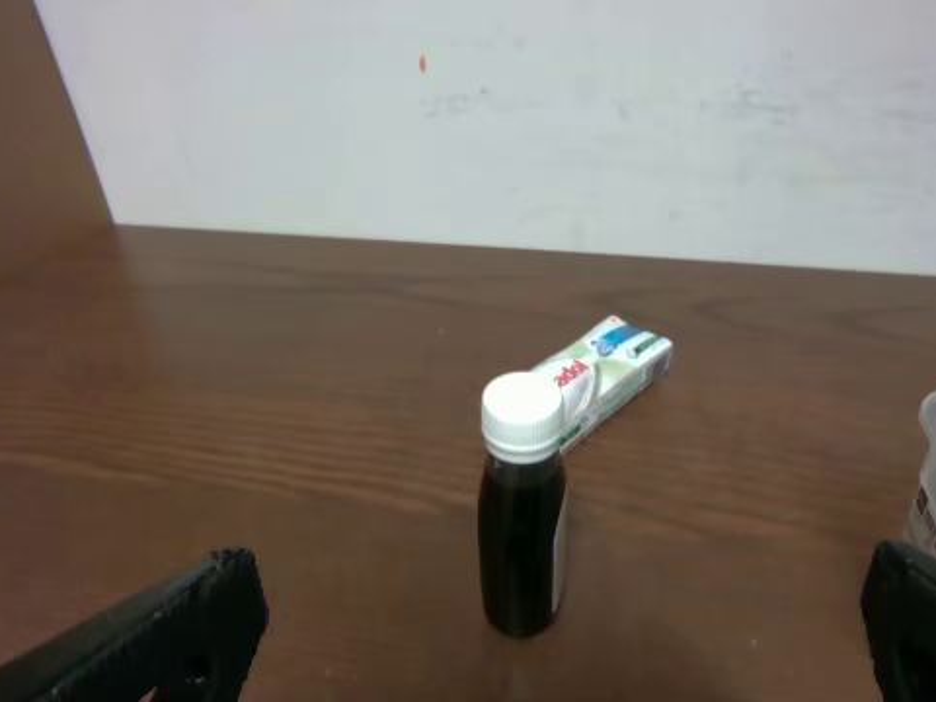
The axial distance from the jaws to the dark bottle located at (525, 474) is 11.9 cm.
Looking down the gripper's axis, the fingertips are behind the white cap located at (525, 412) by 12.4 cm.
